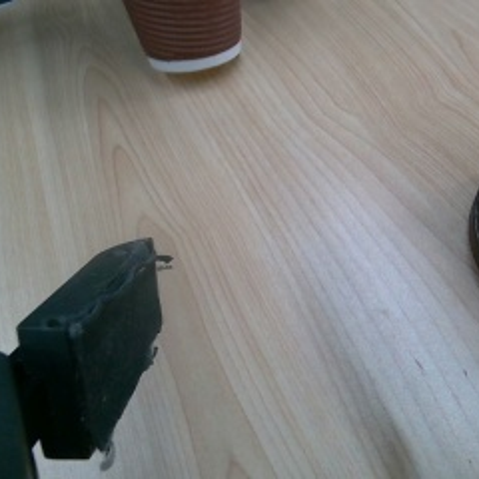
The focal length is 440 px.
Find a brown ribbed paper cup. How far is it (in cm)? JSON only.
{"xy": [188, 28], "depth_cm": 24.5}
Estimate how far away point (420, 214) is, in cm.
20.8
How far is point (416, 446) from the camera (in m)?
0.155
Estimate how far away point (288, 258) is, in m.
0.203
